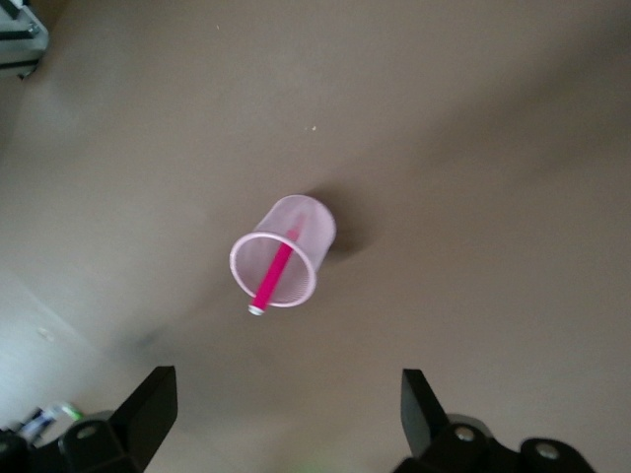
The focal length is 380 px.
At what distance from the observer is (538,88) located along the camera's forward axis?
0.322 metres

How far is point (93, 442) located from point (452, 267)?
1.292 feet

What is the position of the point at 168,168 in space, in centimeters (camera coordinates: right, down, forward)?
(-18.8, -8.6, 47.6)

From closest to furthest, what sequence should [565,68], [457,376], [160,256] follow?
[565,68] < [457,376] < [160,256]

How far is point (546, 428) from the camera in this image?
0.516 meters

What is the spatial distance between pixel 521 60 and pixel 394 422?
524 millimetres

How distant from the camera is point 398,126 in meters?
0.372

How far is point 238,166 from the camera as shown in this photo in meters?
0.445

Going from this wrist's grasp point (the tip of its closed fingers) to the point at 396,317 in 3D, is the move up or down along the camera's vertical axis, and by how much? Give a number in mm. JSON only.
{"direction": "down", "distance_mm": 43}

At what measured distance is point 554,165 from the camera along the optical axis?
349 mm

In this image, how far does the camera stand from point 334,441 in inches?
26.55

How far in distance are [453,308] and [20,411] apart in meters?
1.188

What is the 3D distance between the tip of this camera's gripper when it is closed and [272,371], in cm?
48.7

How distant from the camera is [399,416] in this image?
23.09 inches

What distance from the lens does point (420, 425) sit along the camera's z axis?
0.119 meters

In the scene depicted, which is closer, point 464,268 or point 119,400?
point 464,268

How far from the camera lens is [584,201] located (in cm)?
35.7

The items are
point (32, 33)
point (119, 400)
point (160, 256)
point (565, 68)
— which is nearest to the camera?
point (565, 68)

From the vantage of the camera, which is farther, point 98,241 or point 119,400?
point 119,400

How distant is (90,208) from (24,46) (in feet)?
0.703

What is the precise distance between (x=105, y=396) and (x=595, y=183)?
965mm

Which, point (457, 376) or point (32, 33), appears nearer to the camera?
point (32, 33)

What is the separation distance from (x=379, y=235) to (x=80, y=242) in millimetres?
471

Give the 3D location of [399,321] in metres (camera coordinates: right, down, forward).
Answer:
(0.106, 0.109, 0.494)

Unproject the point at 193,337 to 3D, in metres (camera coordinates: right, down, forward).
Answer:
(-0.208, 0.166, 0.636)

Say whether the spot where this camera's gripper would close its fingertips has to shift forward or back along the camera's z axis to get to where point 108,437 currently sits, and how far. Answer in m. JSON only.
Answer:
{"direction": "back", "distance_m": 0.058}

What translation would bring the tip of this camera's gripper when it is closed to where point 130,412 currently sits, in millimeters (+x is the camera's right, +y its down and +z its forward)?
(-47, -6, -47)
